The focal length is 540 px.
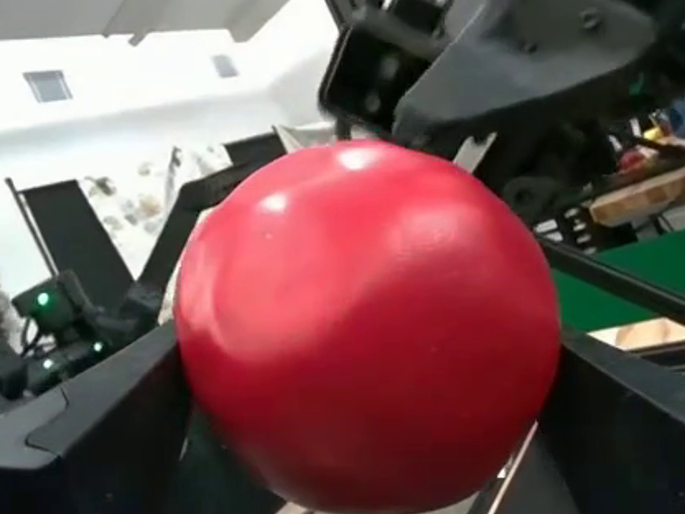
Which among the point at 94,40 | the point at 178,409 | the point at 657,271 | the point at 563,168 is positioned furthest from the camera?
the point at 94,40

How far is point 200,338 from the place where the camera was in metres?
0.087

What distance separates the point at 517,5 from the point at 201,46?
427.1cm

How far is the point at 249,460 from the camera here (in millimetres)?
88

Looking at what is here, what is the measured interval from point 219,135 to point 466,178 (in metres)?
3.922

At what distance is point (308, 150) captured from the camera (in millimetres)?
95

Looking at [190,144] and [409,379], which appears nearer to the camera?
[409,379]

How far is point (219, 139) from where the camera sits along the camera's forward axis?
3804mm

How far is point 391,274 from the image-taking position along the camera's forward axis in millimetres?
80

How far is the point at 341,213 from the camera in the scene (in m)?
0.083

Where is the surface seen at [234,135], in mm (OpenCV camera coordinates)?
(-787, -878, 3890)

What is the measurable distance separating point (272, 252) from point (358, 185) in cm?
1.7

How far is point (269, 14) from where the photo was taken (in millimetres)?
4104

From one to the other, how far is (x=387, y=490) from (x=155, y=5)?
405.9 cm

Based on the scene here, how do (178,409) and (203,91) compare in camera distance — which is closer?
(178,409)

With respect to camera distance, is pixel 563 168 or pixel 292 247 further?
pixel 563 168

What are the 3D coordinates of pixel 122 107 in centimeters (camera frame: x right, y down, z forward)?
(-144.0, -97.4, 346.3)

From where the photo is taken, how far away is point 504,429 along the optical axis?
85 millimetres

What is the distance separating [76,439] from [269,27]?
178.80 inches

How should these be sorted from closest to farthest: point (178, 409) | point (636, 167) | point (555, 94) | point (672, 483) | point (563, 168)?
point (672, 483)
point (178, 409)
point (555, 94)
point (563, 168)
point (636, 167)

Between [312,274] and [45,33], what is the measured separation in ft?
13.159

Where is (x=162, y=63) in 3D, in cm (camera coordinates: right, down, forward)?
(-127.6, -136.6, 375.1)

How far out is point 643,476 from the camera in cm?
7.5
